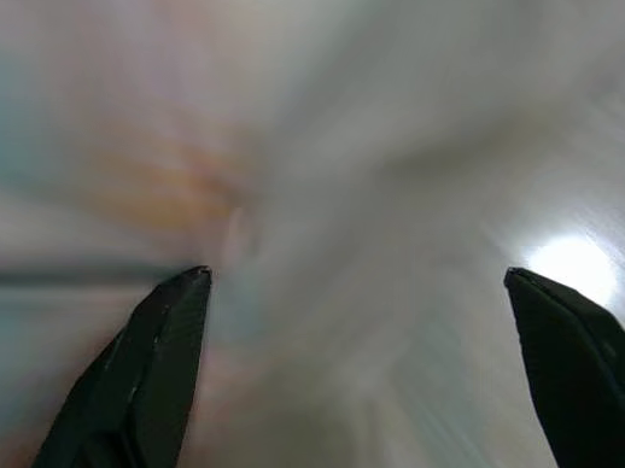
What depth does the camera see the spot at pixel (x=63, y=455) at? [metres] No need to be exact. Format: JSON Answer: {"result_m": 0.06}
What depth does the camera see the spot at pixel (x=135, y=393) at? [metres] No need to be exact. Format: JSON Answer: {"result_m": 0.07}
What depth does the camera see the spot at pixel (x=163, y=316) at? [metres] No need to be exact. Format: JSON Answer: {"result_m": 0.08}
What depth does the camera see the spot at pixel (x=120, y=425) at? [metres] No need to be exact. Format: JSON Answer: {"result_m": 0.07}
What depth does the camera see the spot at pixel (x=146, y=462) at? [metres] No need to be exact. Format: JSON Answer: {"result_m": 0.07}
What depth does the camera see the spot at pixel (x=52, y=436) at? [metres] No need to be exact. Format: JSON Answer: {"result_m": 0.07}
Now find how far the spot at pixel (x=163, y=316) is from the spot at pixel (x=120, y=425). [metres] No need to be exact. Format: JSON Answer: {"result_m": 0.02}
